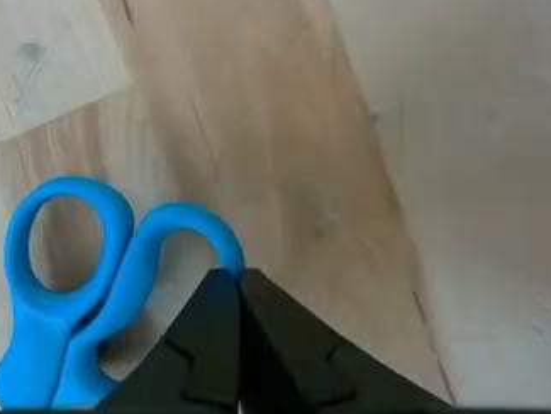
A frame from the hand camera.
What's the distance between point (226, 331) and point (497, 262) (m)? Answer in JSON.
=> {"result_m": 0.068}
Who's closer to the camera, point (183, 374) or point (158, 179)? Answer in JSON.
=> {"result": "point (183, 374)"}
Can you tell how far point (295, 197) is from the camera (m)? Answer in JSON.
=> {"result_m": 0.121}
What distance is point (497, 262) from the camera at (m)? Answer in JSON.
=> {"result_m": 0.121}
What's the straight distance from point (107, 65) over to point (360, 374) (m)? Answer in JSON.
=> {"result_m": 0.084}
Depth of point (107, 65) from the viewer (m)? Answer in JSON.
=> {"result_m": 0.116}
